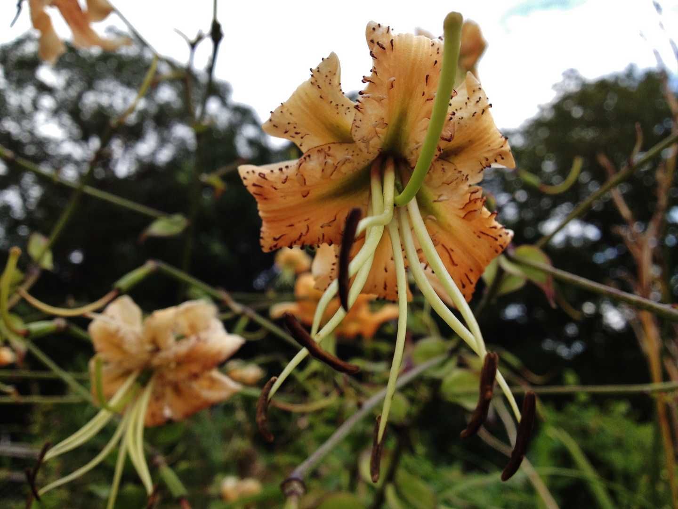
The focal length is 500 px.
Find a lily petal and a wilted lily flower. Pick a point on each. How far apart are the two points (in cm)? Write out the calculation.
Lily petal: pixel (399, 94), depth ~ 12.5 cm
Wilted lily flower: pixel (388, 183), depth ~ 13.2 cm
Difference across the image ~ 2.1 cm
Depth difference = 13.2 - 12.5 = 0.7 cm
Distance = sqrt(difference across the image**2 + depth difference**2) = sqrt(2.1**2 + 0.7**2) = 2.2 cm
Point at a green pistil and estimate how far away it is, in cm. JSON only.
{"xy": [438, 106], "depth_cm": 10.0}
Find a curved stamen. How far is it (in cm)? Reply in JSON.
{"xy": [358, 283], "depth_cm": 12.5}
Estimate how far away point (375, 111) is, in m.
0.13
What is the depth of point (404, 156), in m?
0.14
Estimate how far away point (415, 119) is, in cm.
13.0
